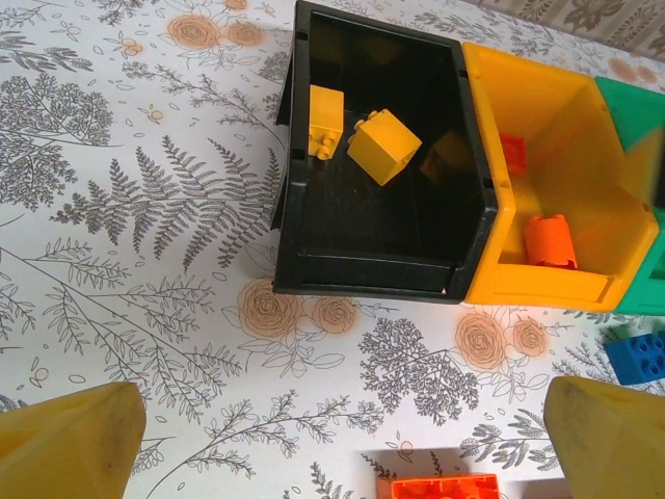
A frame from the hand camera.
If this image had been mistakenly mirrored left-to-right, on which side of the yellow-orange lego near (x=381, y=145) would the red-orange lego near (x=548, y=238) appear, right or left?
left
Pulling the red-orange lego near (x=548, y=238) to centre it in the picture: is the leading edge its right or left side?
left
